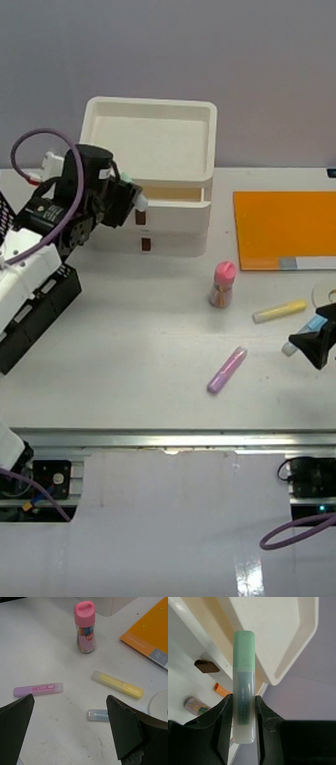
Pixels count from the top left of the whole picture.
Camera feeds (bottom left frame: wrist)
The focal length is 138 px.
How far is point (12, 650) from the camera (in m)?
0.40
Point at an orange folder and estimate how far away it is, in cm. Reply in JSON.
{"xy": [163, 628], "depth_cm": 35.9}
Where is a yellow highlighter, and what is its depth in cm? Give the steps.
Position in the image: (117, 684)
Opposite edges: (92, 674), (142, 695)
Apparent size = sqrt((142 - 92)^2 + (695 - 674)^2) = 54 px
Real size ≈ 12.1 cm
Distance = focal length * real size / apparent size = 138 * 12.1 / 54 = 30.9 cm
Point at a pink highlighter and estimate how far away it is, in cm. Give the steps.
Position in the image: (38, 689)
Opposite edges: (13, 693), (63, 687)
Apparent size = sqrt((63 - 13)^2 + (693 - 687)^2) = 50 px
Real size ≈ 11.8 cm
Distance = focal length * real size / apparent size = 138 * 11.8 / 50 = 32.6 cm
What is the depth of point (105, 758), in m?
0.26
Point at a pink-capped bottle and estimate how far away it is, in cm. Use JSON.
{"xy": [84, 626], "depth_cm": 27.7}
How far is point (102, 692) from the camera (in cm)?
31.7
